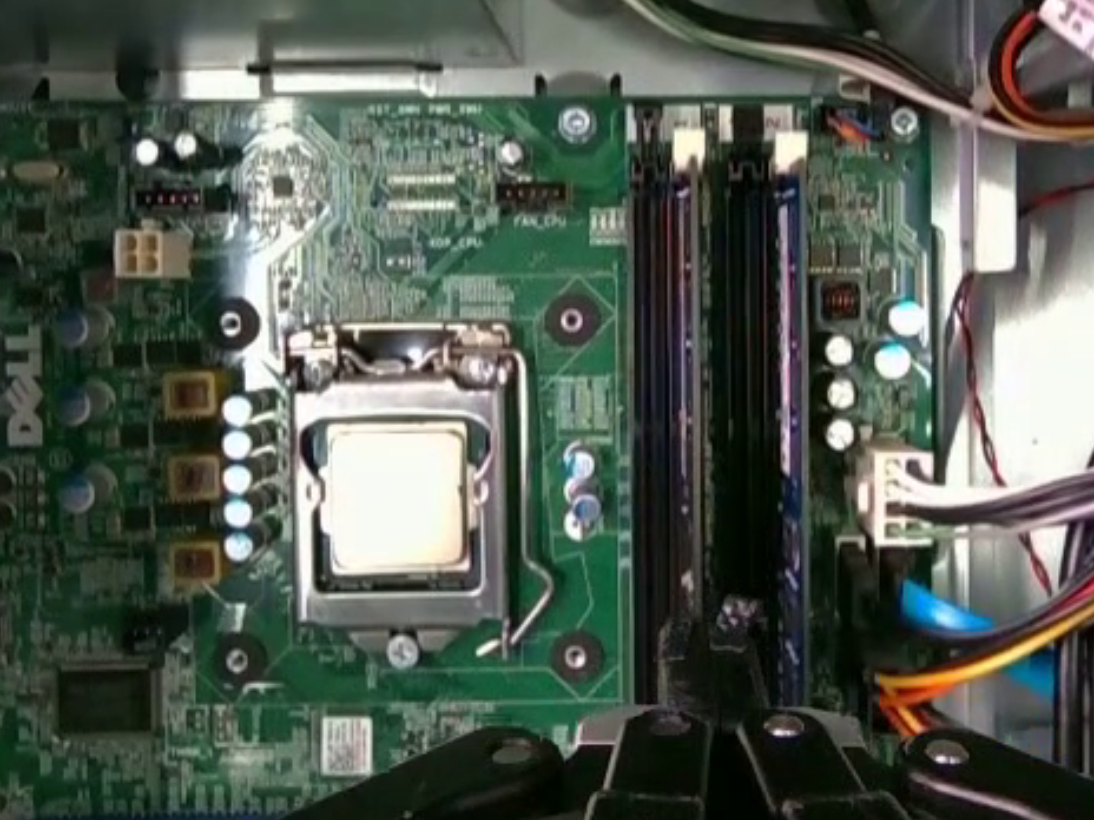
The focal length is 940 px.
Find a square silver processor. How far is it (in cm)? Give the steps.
Pixel: (394, 517)
Edge pixels: (396, 422), (396, 573)
Span in the image = 573 - 422 = 151 px
Actual span ≈ 3.3 cm
Distance from the camera = focal length * actual span / span in the image = 940 * 3.3 / 151 = 20.5 cm
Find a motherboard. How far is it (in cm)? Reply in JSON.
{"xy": [335, 430], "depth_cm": 20.1}
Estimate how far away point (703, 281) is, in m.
0.20
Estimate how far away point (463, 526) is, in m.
0.20
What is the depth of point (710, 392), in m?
0.20
